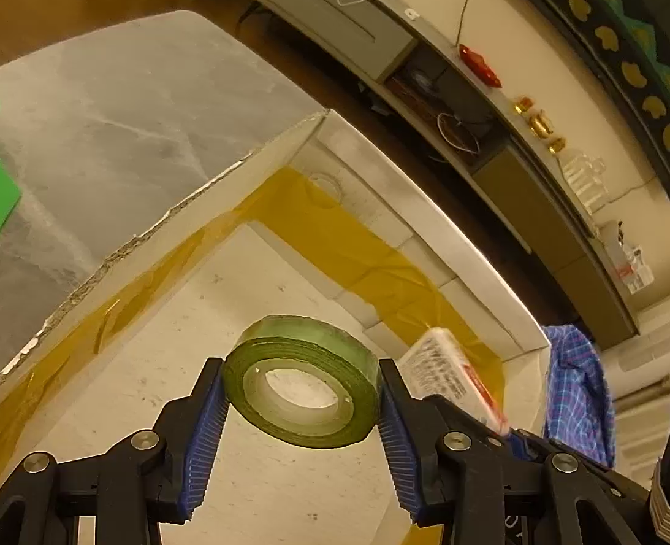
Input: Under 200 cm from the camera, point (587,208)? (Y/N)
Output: Y
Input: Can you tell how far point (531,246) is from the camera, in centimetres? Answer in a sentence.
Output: The range from the camera to point (531,246) is 143.1 cm.
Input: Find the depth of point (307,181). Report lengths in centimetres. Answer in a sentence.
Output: In this image, the depth of point (307,181) is roughly 23.8 cm.
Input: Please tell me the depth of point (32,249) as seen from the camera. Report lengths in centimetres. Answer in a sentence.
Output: Point (32,249) lies at roughly 18.2 cm from the camera.
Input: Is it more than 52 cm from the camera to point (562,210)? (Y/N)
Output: Y
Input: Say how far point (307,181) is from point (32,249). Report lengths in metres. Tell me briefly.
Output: Straight-line distance, point (307,181) to point (32,249): 0.185 m.
